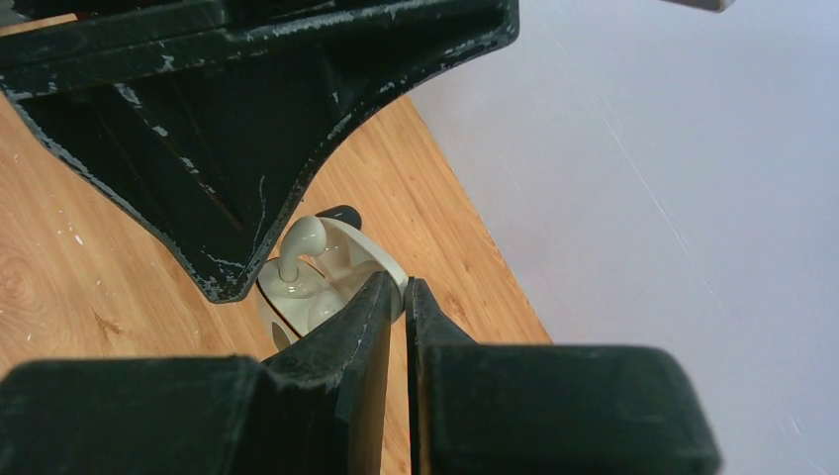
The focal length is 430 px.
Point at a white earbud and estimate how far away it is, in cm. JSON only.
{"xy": [304, 241], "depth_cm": 14.8}
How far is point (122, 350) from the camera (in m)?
0.321
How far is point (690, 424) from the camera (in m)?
0.031
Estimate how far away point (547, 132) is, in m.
0.573
